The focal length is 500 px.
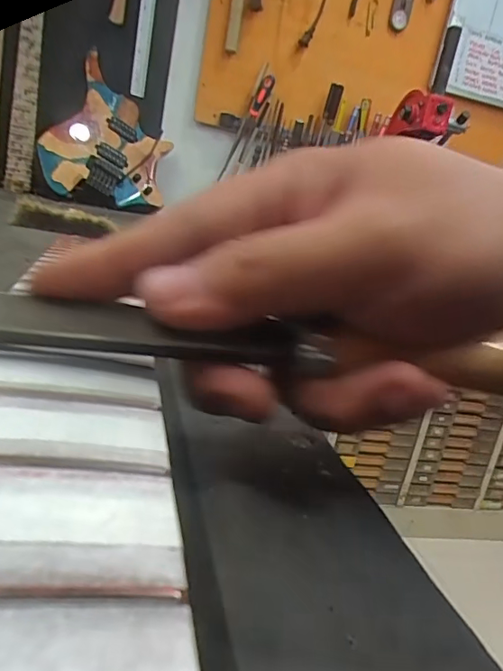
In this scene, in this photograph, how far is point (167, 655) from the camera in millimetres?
55

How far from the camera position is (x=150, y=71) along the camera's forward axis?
3.810ft

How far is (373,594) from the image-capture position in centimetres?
11.2

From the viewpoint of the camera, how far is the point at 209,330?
0.13 metres

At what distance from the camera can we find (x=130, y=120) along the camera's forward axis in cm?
121.0

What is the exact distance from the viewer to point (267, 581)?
4.25 inches

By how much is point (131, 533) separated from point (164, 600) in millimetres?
13

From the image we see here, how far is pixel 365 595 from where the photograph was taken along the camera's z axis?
0.363 ft

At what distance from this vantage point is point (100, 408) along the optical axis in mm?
109

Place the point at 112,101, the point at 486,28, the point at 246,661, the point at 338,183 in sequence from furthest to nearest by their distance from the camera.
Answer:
the point at 486,28
the point at 112,101
the point at 338,183
the point at 246,661

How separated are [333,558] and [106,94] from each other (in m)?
1.31

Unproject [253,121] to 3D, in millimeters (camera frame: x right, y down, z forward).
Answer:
(6, -565, 1321)

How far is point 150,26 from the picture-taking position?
43.10 inches

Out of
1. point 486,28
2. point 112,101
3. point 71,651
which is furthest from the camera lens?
point 486,28

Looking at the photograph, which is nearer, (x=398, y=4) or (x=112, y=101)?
(x=112, y=101)

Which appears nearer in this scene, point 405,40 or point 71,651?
point 71,651

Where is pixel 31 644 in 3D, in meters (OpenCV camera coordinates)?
(-0.023, 0.032, 0.052)

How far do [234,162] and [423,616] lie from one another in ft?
4.59

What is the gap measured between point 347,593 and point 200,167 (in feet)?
4.28

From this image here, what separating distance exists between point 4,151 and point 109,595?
1.26 metres

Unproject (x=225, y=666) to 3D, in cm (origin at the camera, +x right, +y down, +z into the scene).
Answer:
(-0.4, 5.6, 8.5)

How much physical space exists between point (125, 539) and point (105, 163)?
1.22 metres

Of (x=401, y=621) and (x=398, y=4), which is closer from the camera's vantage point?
(x=401, y=621)
